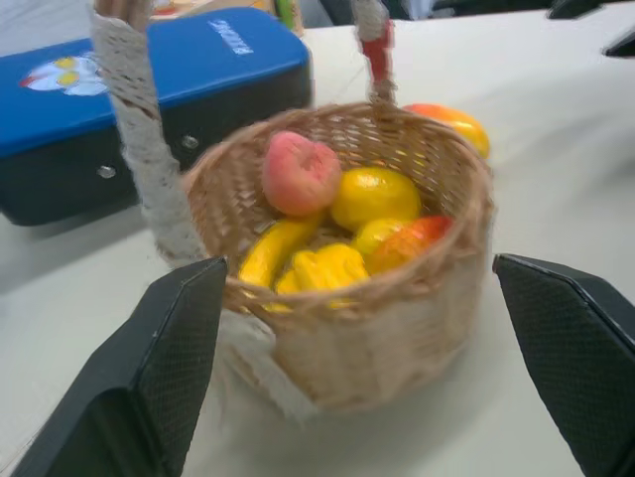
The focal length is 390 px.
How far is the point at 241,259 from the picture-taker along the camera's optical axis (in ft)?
0.972

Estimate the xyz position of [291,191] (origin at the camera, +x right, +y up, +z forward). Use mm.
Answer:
(-18, 36, 286)

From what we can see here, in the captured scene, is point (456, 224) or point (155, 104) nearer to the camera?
point (155, 104)

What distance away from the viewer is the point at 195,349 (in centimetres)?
7.8

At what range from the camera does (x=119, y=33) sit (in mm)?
125

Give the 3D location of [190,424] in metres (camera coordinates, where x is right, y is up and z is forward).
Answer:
(-0.024, -0.035, 0.074)

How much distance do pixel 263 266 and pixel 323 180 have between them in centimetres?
7.6

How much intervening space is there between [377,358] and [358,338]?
0.89 inches

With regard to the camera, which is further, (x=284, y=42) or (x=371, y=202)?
(x=284, y=42)

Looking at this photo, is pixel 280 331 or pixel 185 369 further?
pixel 280 331

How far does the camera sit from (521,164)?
37.6 cm

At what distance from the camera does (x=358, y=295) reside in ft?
0.543

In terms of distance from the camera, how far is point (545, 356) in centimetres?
8.1

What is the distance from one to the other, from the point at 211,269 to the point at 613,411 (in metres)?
0.082

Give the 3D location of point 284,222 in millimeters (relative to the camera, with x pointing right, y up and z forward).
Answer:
(-25, 15, 307)

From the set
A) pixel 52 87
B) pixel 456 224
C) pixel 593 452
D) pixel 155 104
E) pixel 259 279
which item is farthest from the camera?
pixel 52 87

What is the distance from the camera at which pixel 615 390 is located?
62mm

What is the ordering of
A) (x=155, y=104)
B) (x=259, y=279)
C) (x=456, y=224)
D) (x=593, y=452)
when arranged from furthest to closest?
(x=259, y=279) → (x=456, y=224) → (x=155, y=104) → (x=593, y=452)

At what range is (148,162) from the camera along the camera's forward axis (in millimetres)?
144

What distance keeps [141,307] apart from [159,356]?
12 mm

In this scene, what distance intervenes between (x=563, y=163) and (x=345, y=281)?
26.8cm

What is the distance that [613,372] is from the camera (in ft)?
0.203

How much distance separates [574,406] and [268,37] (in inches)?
19.30
